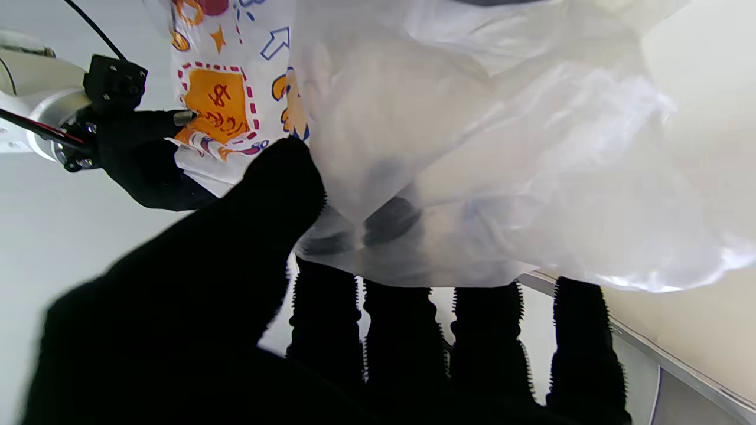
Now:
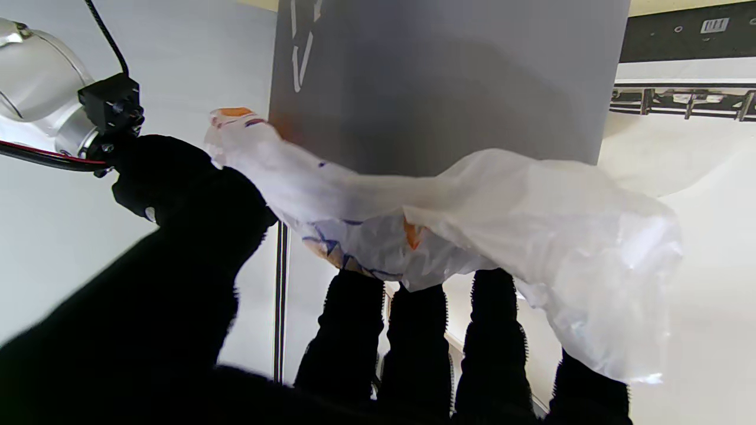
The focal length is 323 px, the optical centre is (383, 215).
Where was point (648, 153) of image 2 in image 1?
out of view
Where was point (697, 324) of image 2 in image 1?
[737, 141]
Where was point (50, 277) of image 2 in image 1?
[60, 260]
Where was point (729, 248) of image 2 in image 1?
out of view
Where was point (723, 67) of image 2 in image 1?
out of view
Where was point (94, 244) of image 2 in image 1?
[91, 220]
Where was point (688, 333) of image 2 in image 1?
[728, 155]
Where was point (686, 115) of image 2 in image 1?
out of view
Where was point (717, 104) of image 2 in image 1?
out of view
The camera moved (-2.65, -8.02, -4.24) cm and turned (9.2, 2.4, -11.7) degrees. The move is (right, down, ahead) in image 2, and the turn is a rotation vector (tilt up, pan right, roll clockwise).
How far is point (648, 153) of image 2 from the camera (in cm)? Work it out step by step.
In image 1: out of view, so can't triangulate
Estimated depth ≈ 43.5 cm
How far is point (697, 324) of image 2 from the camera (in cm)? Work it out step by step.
In image 1: (737, 141)
Lens distortion: too large to triangulate
Estimated depth ≈ 37.9 cm
